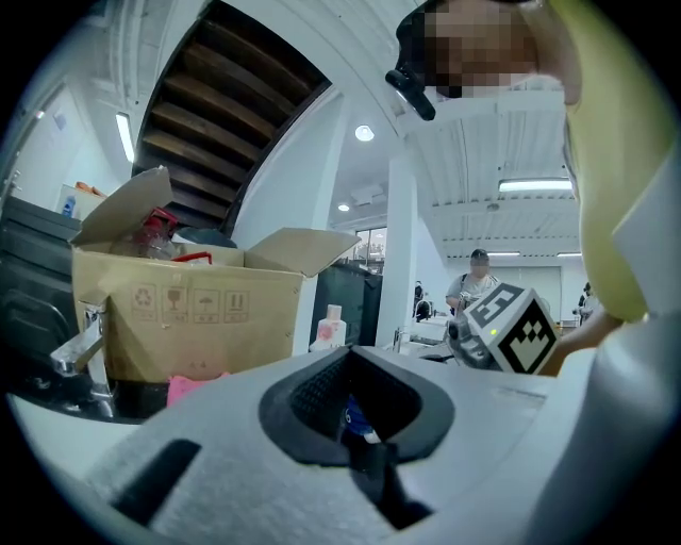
The extra depth of the point at column 466, row 245 over the point at column 400, row 253 is 9 ft.
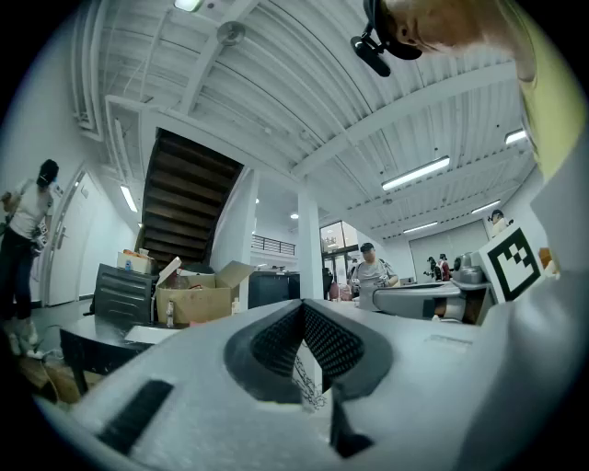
The extra depth of the point at column 225, row 219 over the point at column 207, row 202 is 1 ft.
